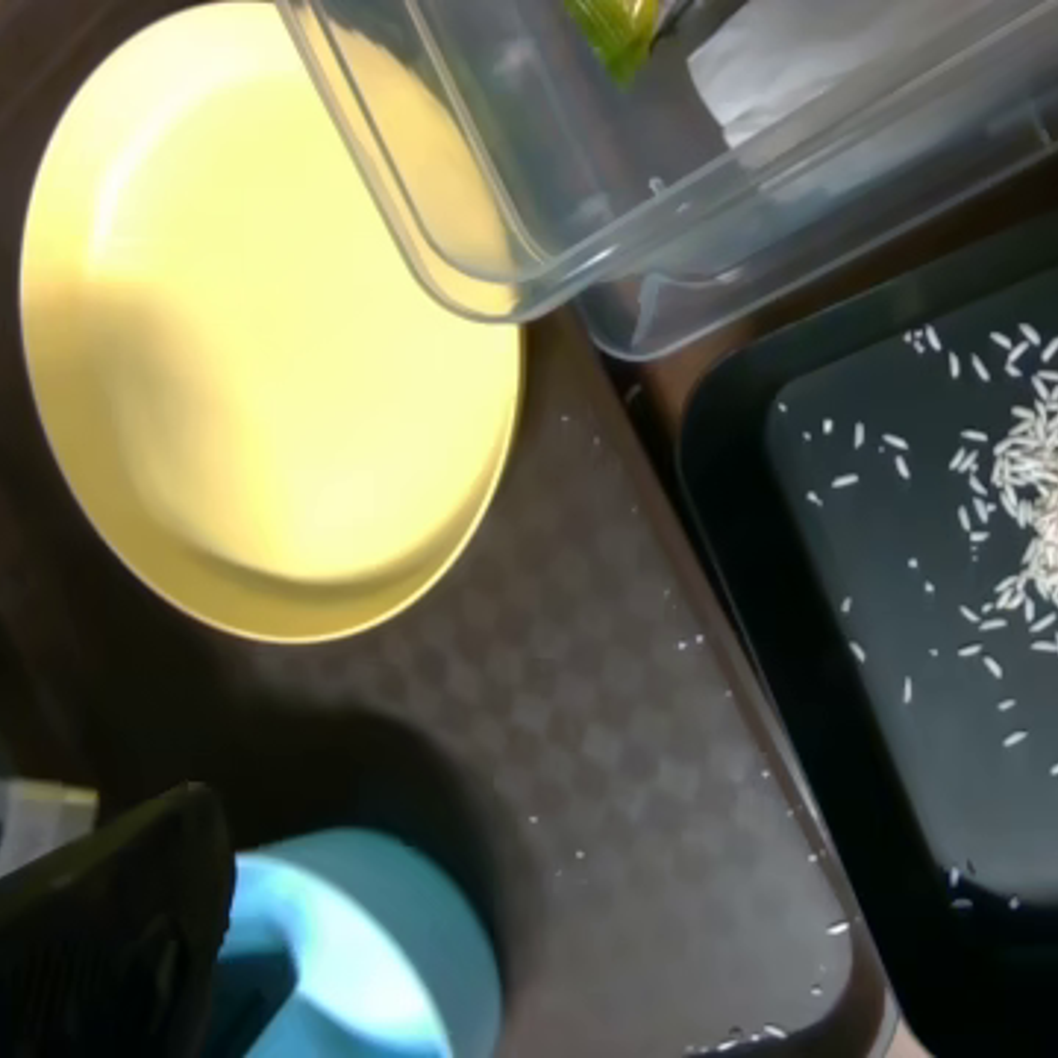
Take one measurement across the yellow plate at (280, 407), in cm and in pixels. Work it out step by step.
Real size ≈ 18.7 cm
Opposite edges: (65, 112), (426, 586)
Size in pixels = √((426 - 65)² + (586 - 112)²) = 596 px
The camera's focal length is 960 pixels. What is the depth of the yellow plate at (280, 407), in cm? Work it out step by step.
Distance = focal length × real size / size in pixels = 960 × 18.7 / 596 = 30.1 cm
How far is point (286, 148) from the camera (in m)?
0.285
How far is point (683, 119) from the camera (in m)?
0.222
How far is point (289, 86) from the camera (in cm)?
28.0
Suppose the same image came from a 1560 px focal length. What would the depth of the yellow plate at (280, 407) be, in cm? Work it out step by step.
Distance = focal length × real size / size in pixels = 1560 × 18.7 / 596 = 48.9 cm
